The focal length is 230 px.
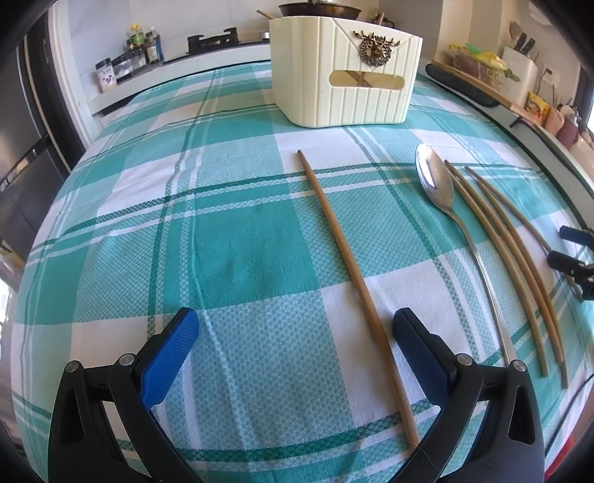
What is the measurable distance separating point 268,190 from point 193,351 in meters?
0.118

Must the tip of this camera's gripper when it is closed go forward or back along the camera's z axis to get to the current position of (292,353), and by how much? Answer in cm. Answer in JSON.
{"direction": "back", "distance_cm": 3.0}

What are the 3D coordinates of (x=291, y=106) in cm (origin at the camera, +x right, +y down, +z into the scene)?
(-0.3, -15.0, 21.4)

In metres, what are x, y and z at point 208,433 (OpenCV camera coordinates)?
(-0.040, 0.087, 0.075)

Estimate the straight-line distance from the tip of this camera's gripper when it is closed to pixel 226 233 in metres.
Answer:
0.062

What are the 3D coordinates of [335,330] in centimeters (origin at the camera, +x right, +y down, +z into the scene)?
(2.0, 4.1, 10.7)

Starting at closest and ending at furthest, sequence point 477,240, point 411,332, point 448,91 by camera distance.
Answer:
point 411,332 → point 477,240 → point 448,91

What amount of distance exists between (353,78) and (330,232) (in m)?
0.171

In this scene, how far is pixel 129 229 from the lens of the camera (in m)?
0.144

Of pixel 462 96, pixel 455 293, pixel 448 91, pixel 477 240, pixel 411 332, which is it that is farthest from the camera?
pixel 448 91

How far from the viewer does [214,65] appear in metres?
0.447

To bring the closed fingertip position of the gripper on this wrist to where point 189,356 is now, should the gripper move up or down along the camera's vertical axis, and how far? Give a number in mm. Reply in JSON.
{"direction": "down", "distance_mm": 21}

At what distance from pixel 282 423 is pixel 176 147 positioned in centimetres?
26.0

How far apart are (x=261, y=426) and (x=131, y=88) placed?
0.763 metres

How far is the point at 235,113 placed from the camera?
254 millimetres

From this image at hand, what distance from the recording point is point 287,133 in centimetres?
21.7

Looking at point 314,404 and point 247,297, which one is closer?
point 314,404

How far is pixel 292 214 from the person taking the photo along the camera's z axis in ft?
0.490

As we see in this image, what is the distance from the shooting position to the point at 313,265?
128 mm

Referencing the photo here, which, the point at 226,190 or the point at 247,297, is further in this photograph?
the point at 226,190

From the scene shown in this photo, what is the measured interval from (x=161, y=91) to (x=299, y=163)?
507mm

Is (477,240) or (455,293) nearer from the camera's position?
(455,293)

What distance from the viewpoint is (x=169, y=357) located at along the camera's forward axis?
2.97 inches

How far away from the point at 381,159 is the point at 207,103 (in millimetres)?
279

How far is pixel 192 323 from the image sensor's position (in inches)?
3.95

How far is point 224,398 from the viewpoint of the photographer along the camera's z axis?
8.6 cm

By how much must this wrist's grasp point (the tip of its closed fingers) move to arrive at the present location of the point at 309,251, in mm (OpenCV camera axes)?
(8, -31, 2)
